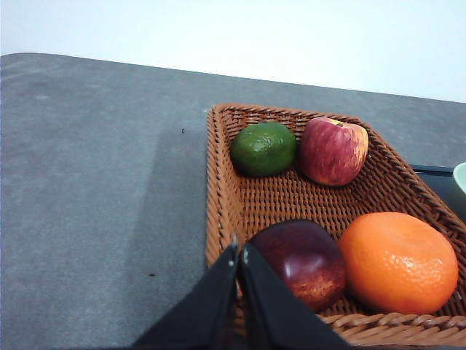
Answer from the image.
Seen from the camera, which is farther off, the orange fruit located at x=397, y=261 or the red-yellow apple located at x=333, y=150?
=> The red-yellow apple.
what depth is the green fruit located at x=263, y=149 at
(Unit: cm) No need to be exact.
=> 34 cm.
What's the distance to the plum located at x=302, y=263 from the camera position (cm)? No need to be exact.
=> 19 cm.
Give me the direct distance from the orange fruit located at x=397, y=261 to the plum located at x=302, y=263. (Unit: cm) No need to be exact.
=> 6 cm.
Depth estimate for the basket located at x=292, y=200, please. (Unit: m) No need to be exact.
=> 0.34 m.
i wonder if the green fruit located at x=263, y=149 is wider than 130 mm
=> No.
